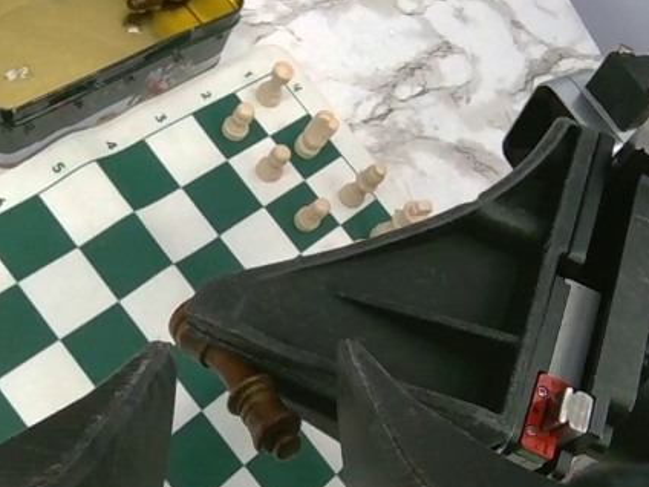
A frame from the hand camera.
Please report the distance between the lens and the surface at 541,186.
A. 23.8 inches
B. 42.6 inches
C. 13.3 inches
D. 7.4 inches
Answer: D. 7.4 inches
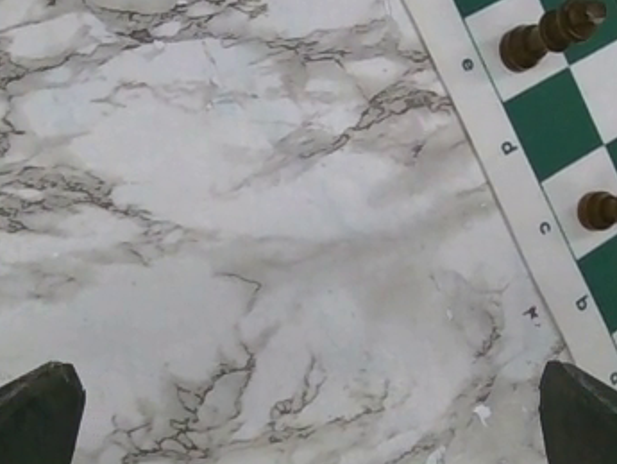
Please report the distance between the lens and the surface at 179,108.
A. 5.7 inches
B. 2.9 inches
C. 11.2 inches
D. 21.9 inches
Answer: C. 11.2 inches
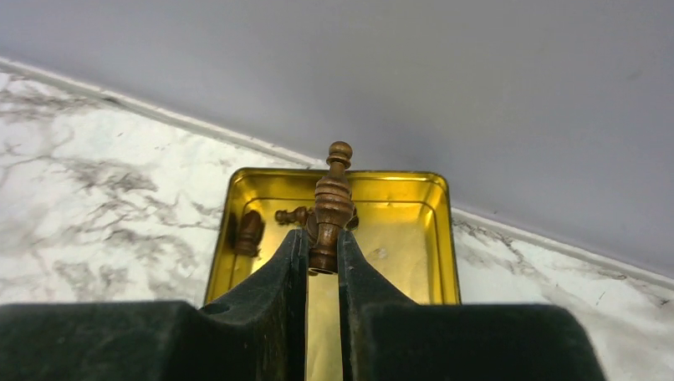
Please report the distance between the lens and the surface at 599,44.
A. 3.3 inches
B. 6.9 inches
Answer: B. 6.9 inches
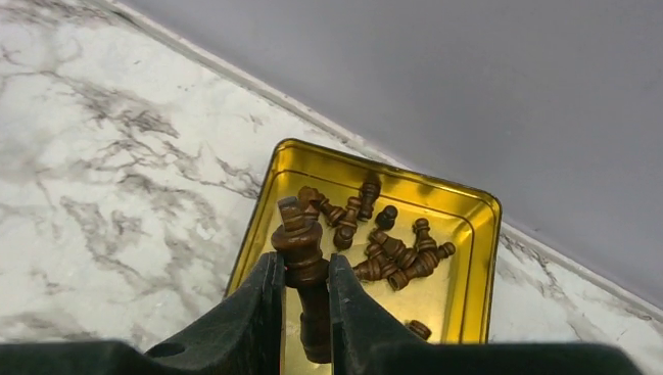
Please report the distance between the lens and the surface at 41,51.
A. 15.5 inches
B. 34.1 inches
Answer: A. 15.5 inches
